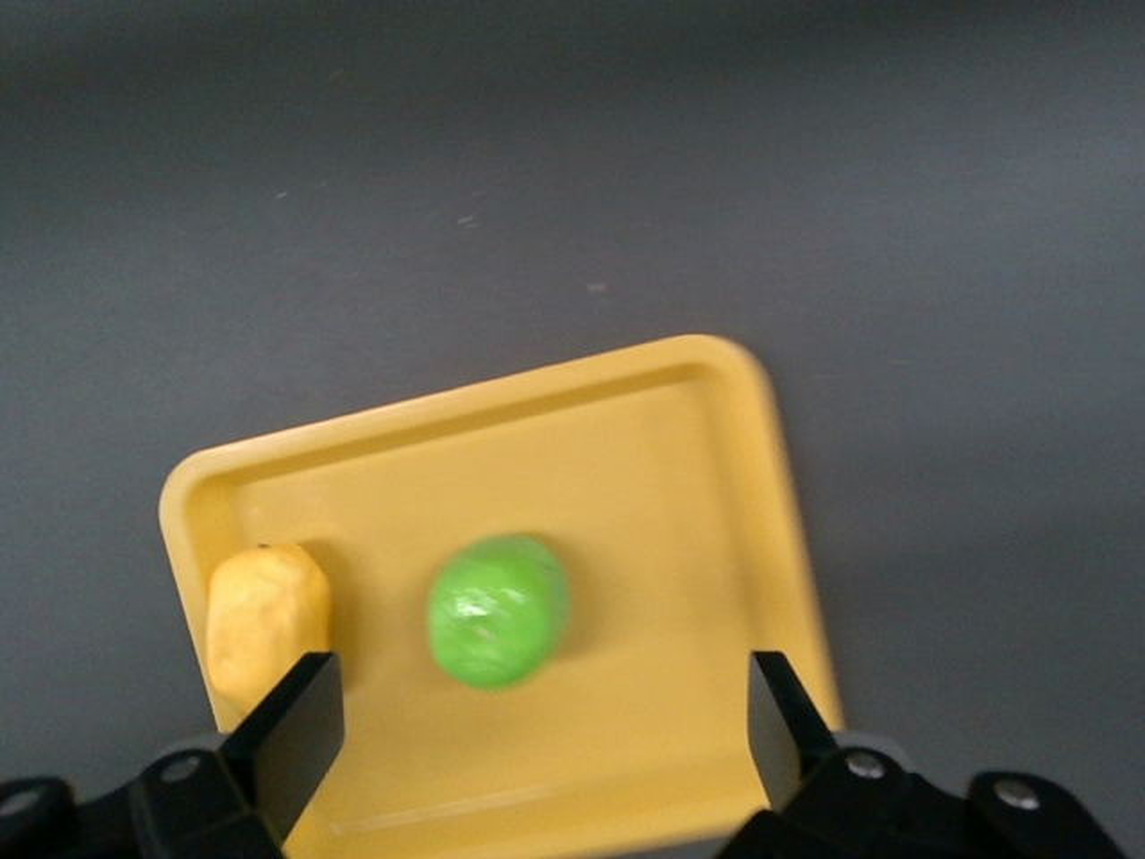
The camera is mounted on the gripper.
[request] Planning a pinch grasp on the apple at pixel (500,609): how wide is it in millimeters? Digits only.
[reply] 71
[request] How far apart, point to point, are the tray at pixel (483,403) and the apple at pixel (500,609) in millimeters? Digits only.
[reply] 105
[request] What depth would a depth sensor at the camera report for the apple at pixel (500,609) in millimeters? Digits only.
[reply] 328
